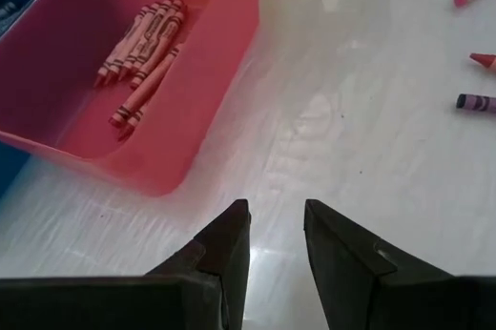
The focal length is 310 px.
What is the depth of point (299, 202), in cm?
17.7
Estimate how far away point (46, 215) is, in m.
0.20
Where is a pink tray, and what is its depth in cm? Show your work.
Pixel: (26, 97)
Edge pixels: (17, 22), (221, 98)
Size in pixels = √((221 − 17)² + (98 − 22)²) = 218 px
Actual size ≈ 13.4 cm
Distance from the camera = focal length × actual size ÷ size in pixels = 310 × 13.4 ÷ 218 = 19.1 cm
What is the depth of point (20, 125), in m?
0.20
